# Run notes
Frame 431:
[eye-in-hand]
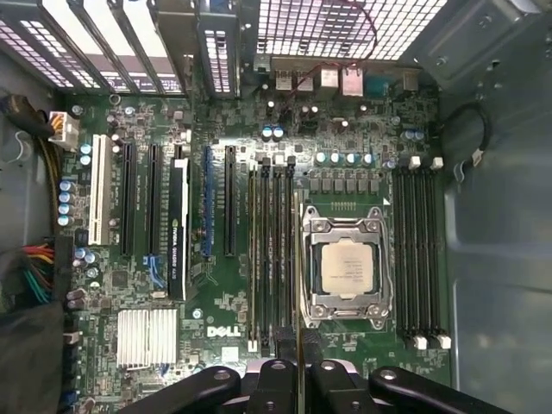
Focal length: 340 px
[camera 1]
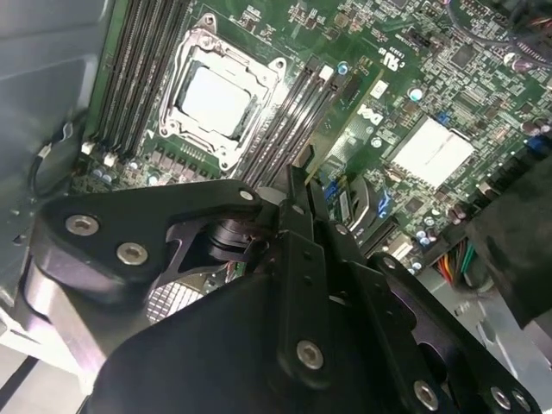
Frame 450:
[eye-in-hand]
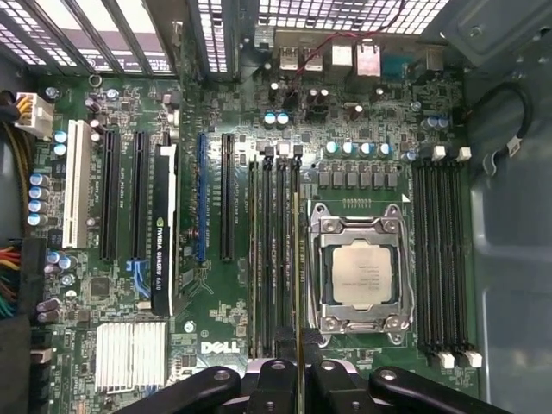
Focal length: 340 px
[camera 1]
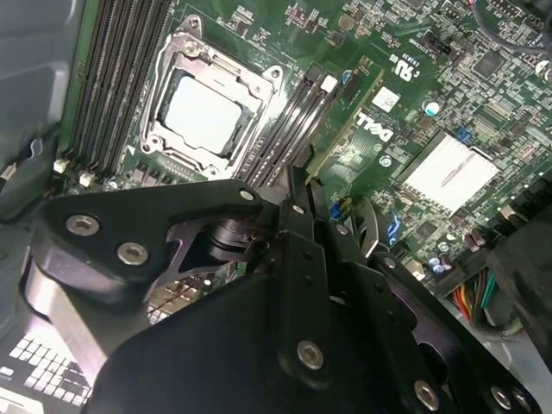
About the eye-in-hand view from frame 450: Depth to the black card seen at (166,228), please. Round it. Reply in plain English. Its depth is about 17 centimeters.
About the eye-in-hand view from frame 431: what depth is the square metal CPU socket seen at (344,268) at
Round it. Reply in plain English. Close to 28 centimeters.
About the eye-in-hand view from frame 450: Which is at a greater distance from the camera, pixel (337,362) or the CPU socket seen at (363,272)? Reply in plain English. The more distant is the CPU socket seen at (363,272).
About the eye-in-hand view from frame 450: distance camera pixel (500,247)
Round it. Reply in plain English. Looks like 24 centimeters.
